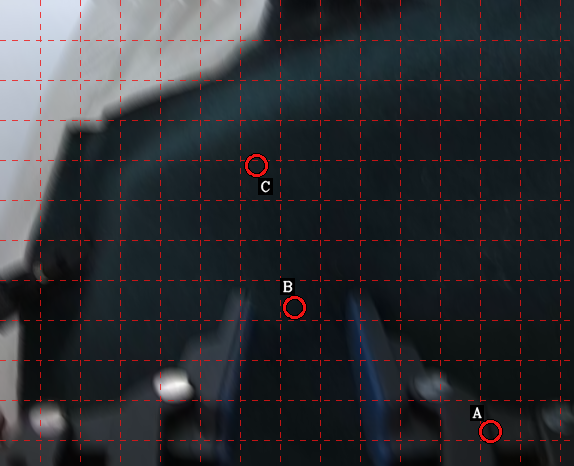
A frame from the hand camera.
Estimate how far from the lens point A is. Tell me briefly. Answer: It's about 6.5 centimetres away.
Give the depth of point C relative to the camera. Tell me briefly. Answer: I'd say 16.3 centimetres.
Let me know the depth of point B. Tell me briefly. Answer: 13.8 centimetres.
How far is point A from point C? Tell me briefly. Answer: The distance is about 12.6 centimetres.
